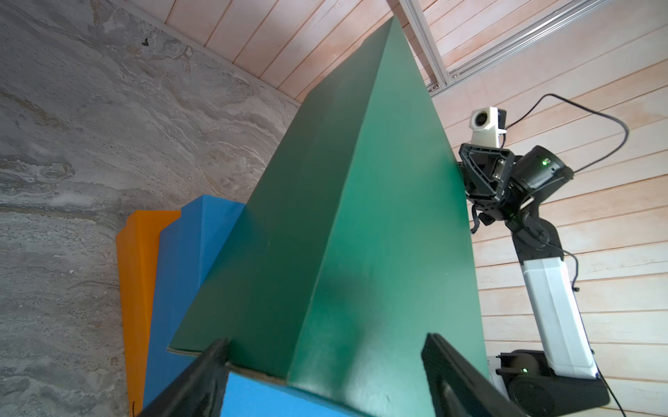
Question: Is point column 151, row 103 or is point column 293, row 100 the farther one from the camera?
Answer: point column 293, row 100

Question: Point column 229, row 332 further away than point column 157, row 216? Yes or no?
Answer: no

Question: How far from the camera would you say point column 185, row 76 is in mm?
Answer: 456

Question: From this vantage point, how far off is point column 261, row 64 in mm?
Answer: 601

Question: Estimate how far from the lens point column 91, row 285 is. (in mm)
Answer: 289

